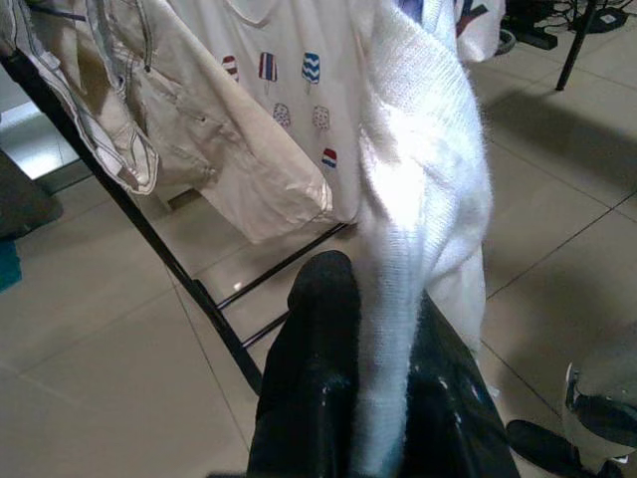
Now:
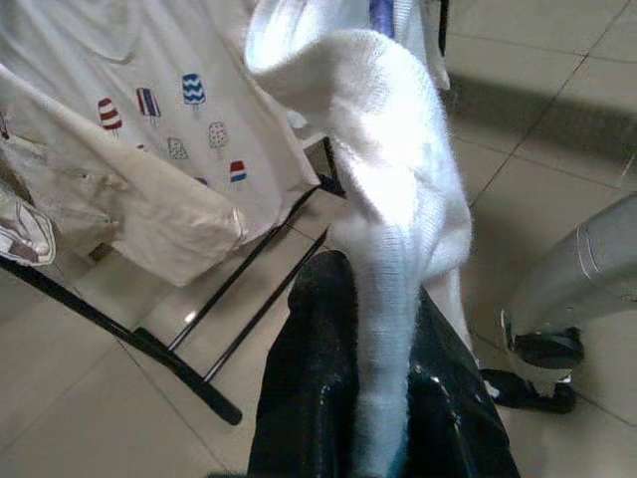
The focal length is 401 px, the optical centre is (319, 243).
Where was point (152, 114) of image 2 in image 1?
[269, 78]
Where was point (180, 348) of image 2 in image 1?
[226, 310]
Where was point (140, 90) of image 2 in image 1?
[265, 54]
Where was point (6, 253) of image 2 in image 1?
[115, 176]
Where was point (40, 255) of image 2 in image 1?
[140, 185]
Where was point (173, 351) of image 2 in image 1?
[220, 310]
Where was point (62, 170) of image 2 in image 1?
[185, 110]
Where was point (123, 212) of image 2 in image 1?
[223, 163]
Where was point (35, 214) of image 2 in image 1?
[147, 147]
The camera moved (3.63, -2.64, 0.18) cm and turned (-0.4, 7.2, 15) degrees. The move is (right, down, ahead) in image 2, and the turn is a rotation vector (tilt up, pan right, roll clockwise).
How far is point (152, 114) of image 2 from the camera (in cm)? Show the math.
In image 1: (269, 78)
Lens distortion: small
Without the rotation = (269, 78) rotated by (0.4, -7.2, -15) degrees = (174, 96)
Shift in x = 174 − 152 = 22 px
Pixels from centre = 174 − 319 = -145 px
Depth = (focal length × move right − pixels from centre × move ahead) / shift = (401 × 3.63 − (-145) × 0.18) / 22 = (1455.63 − (-26.1)) / 22 = 1481.73 / 22 = 67.4 cm
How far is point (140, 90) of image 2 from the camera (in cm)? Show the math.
In image 1: (265, 54)
Lens distortion: small
Without the rotation = (265, 54) rotated by (0.4, -7.2, -15) degrees = (163, 72)
Shift in x = 163 − 140 = 23 px
Pixels from centre = 163 − 319 = -156 px
Depth = (focal length × move right − pixels from centre × move ahead) / shift = (401 × 3.63 − (-156) × 0.18) / 23 = (1455.63 − (-28.08)) / 23 = 1483.71 / 23 = 64.5 cm
